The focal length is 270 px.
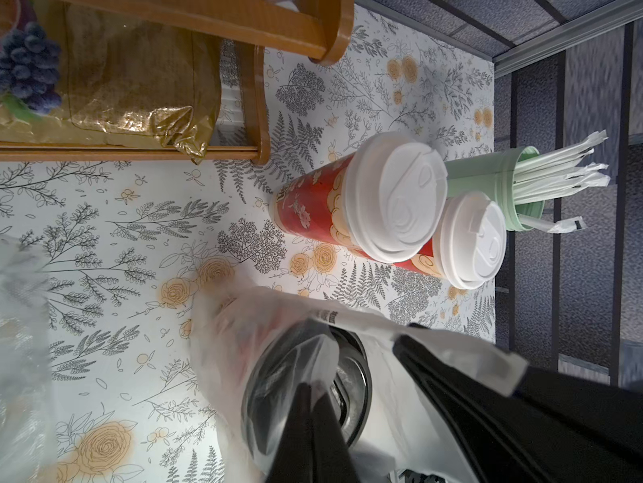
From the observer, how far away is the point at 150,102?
19.7 centimetres

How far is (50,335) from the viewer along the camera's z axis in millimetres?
214

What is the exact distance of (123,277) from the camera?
0.242 meters

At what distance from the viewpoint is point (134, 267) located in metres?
0.246

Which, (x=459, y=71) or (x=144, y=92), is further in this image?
(x=459, y=71)

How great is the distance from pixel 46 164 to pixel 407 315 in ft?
1.632

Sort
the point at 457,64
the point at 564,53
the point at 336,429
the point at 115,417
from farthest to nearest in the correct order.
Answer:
1. the point at 564,53
2. the point at 457,64
3. the point at 115,417
4. the point at 336,429

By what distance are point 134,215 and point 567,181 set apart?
1.706 feet

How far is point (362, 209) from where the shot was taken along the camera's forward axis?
17.9cm

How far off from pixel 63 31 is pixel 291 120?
0.214 m

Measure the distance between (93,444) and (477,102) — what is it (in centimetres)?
77.5

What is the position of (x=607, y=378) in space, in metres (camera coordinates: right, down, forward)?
(0.581, 0.261, 0.586)

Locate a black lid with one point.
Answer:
(353, 376)

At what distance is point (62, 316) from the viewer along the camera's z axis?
218mm

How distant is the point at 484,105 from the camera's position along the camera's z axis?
0.600 meters

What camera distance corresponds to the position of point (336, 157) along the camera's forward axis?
1.244 ft

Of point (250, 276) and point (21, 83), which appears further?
point (250, 276)

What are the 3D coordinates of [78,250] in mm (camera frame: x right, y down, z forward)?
(-209, 7, 222)
